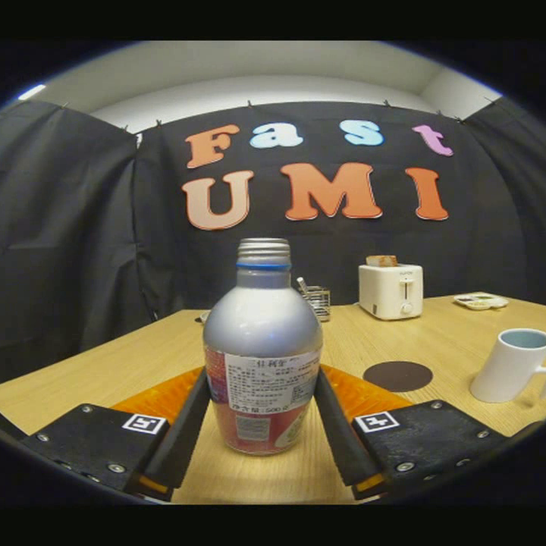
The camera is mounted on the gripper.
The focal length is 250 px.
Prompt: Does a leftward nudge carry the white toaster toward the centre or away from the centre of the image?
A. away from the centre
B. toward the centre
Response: B. toward the centre

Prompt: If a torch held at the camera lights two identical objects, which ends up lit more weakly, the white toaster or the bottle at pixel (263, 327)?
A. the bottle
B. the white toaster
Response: B. the white toaster

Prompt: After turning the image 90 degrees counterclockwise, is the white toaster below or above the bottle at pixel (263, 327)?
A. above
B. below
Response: A. above

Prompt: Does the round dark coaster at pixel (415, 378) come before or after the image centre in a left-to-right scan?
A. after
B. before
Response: A. after

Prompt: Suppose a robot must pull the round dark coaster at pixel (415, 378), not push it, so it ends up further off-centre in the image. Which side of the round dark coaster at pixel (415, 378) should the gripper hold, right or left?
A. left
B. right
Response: B. right

